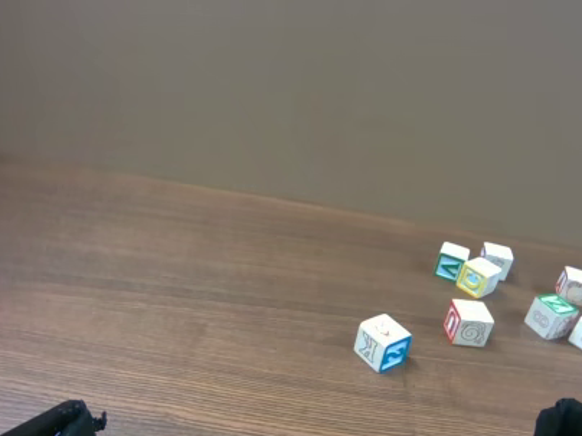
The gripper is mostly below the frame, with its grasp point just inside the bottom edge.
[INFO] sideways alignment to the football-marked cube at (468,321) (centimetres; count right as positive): +12.4
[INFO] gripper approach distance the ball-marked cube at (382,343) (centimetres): 22.1
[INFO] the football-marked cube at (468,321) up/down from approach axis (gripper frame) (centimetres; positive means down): +15.1
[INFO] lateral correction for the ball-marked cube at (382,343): right
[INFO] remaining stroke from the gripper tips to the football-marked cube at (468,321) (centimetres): 26.6
